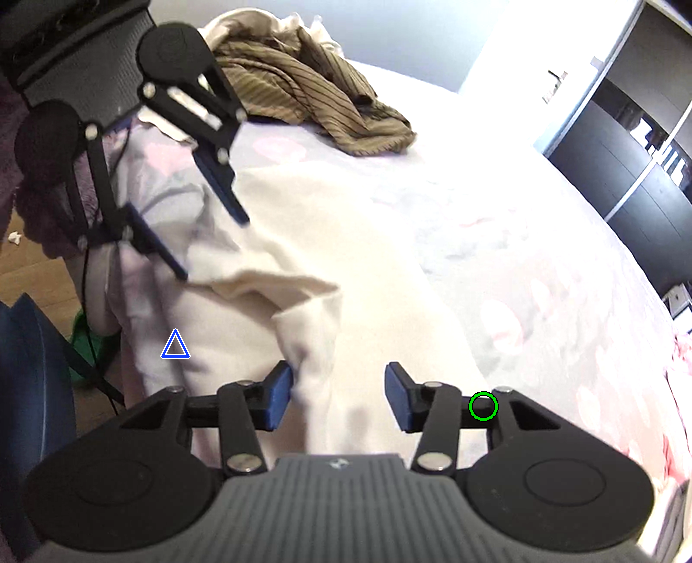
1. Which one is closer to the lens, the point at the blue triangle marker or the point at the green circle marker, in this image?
point at the green circle marker
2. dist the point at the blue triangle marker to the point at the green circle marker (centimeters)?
18
